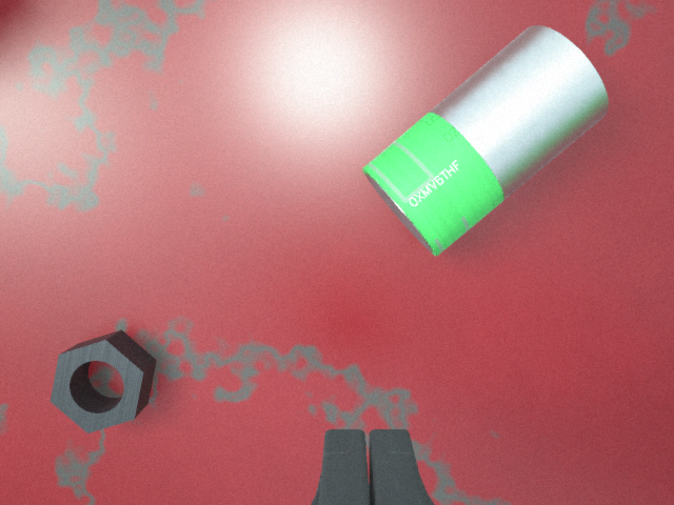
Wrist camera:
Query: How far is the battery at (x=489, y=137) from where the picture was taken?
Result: Maybe 15.0 centimetres.
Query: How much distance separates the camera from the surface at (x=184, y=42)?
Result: The surface at (x=184, y=42) sits about 17.9 centimetres away.
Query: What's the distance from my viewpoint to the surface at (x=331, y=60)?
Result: About 18.0 centimetres from the camera.
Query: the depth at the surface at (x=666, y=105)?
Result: The camera is 18.2 centimetres from the surface at (x=666, y=105).
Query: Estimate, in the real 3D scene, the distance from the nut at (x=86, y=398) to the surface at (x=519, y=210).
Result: 14.8 centimetres
